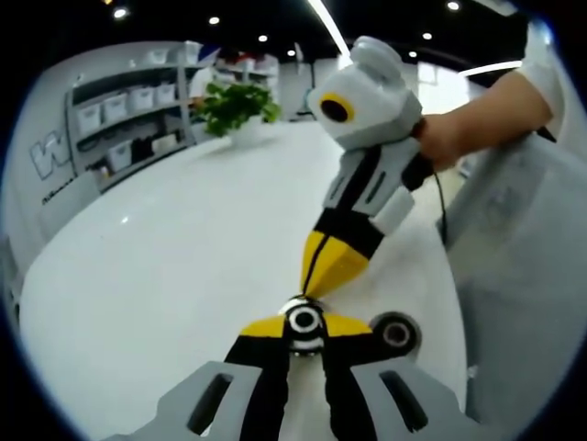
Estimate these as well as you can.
Is the spot at 380,178 or the spot at 161,294 the nearer one? the spot at 380,178
What distance separates the metal wheel at pixel 304,322 from the camera, in inches? 4.8 inches
Tell me if the spot at 194,171 is nearer to the camera than 10 inches. Reply YES or NO. NO
Looking at this photo, what's the depth of the spot at 268,70, in inches? 122.7 inches
How far is the spot at 194,171 away from the metal wheel at pixel 304,322, in inches? 22.5 inches
Could you estimate how far the spot at 239,245 is from the camera, in inches? 8.7 inches
